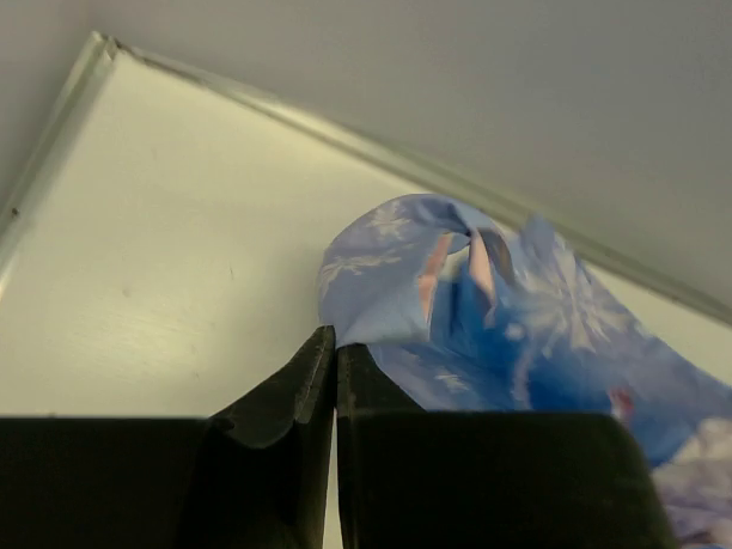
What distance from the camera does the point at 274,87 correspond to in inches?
22.48

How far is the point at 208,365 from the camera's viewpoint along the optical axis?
0.481 m

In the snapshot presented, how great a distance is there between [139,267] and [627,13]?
49.2cm

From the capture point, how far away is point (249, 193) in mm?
531

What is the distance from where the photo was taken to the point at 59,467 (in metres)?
0.031

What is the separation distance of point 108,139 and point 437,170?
0.400 m

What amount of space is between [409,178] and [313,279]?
0.192m

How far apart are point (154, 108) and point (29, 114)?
122mm

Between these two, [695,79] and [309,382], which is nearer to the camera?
[309,382]

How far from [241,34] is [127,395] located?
390 millimetres

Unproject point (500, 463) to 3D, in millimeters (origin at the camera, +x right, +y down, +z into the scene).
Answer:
(9, 13, 32)

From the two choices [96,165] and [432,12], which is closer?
[432,12]

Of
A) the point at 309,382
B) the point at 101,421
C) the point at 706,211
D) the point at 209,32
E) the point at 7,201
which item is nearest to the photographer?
the point at 101,421

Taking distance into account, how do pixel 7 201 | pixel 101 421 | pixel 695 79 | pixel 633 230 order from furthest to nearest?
pixel 633 230
pixel 7 201
pixel 695 79
pixel 101 421

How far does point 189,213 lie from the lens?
0.503m

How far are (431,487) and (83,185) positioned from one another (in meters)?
0.541

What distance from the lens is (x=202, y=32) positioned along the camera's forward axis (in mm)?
504

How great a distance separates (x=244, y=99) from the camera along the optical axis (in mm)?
563

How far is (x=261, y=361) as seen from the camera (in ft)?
1.643

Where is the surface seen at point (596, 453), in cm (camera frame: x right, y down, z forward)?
(1.6, 1.3, 3.3)

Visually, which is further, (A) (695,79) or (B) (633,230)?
(B) (633,230)

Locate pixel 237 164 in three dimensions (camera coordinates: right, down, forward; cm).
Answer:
(-14.7, -12.6, 53.3)

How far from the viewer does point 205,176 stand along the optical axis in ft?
1.696
